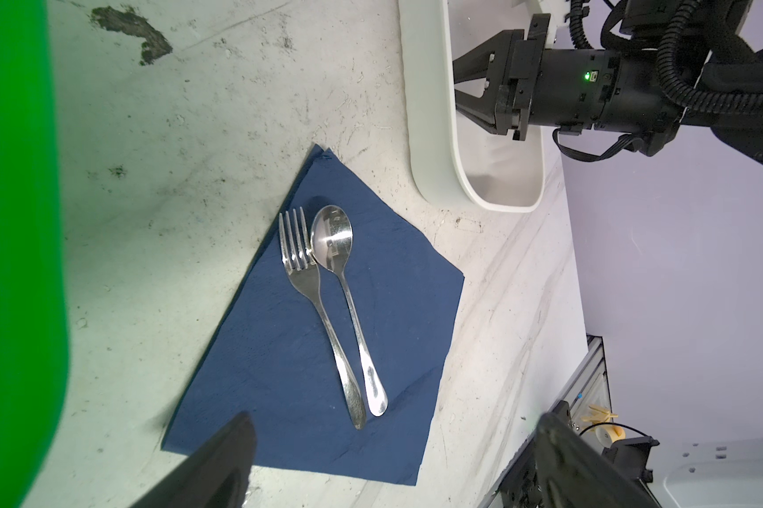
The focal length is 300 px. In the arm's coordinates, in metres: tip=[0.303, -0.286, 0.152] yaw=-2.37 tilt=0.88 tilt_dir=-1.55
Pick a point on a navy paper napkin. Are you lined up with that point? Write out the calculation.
Navy paper napkin: at (266, 372)
Spot straight below the gripper: (265, 366)
Offset right in the image ≈ 0.001 m
Offset up in the image ≈ -0.004 m
Image right, in the arm's axes = (cos(yaw), sin(yaw)) = (cos(-2.37), sin(-2.37)) = (-0.717, -0.697)
Image up, in the arm's axes = (-sin(yaw), cos(yaw)) = (0.697, -0.717)
Move = offset right × image right + offset up × image up = 0.001 × (-0.717, -0.697) + (-0.004) × (0.697, -0.717) = (-0.004, 0.002) m
Target = tip + move = (0.303, -0.286) + (-0.004, 0.002) = (0.299, -0.284) m
Distance to move = √((-0.004)² + 0.002²) = 0.004 m
Lined up (within 0.02 m)? 0.004 < 0.02, so yes
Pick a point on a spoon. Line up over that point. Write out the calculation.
Spoon: at (331, 225)
Spot straight below the gripper: (265, 366)
Offset right in the image ≈ 0.034 m
Offset up in the image ≈ 0.090 m
Image right, in the arm's axes = (cos(yaw), sin(yaw)) = (cos(-2.37), sin(-2.37)) = (-0.717, -0.697)
Image up, in the arm's axes = (-sin(yaw), cos(yaw)) = (0.697, -0.717)
Move = offset right × image right + offset up × image up = 0.034 × (-0.717, -0.697) + 0.090 × (0.697, -0.717) = (0.038, -0.088) m
Target = tip + move = (0.303, -0.286) + (0.038, -0.088) = (0.341, -0.374) m
Distance to move = √(0.038² + (-0.088)²) = 0.096 m
Lined up before the move (within 0.02 m)? 0.096 ≥ 0.02, so no
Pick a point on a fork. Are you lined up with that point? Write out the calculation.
Fork: at (298, 261)
Spot straight below the gripper: (265, 366)
Offset right in the image ≈ 0.017 m
Offset up in the image ≈ 0.065 m
Image right, in the arm's axes = (cos(yaw), sin(yaw)) = (cos(-2.37), sin(-2.37)) = (-0.717, -0.697)
Image up, in the arm's axes = (-sin(yaw), cos(yaw)) = (0.697, -0.717)
Move = offset right × image right + offset up × image up = 0.017 × (-0.717, -0.697) + 0.065 × (0.697, -0.717) = (0.033, -0.058) m
Target = tip + move = (0.303, -0.286) + (0.033, -0.058) = (0.336, -0.344) m
Distance to move = √(0.033² + (-0.058)²) = 0.067 m
Lined up (within 0.02 m)? 0.067 ≥ 0.02, so no
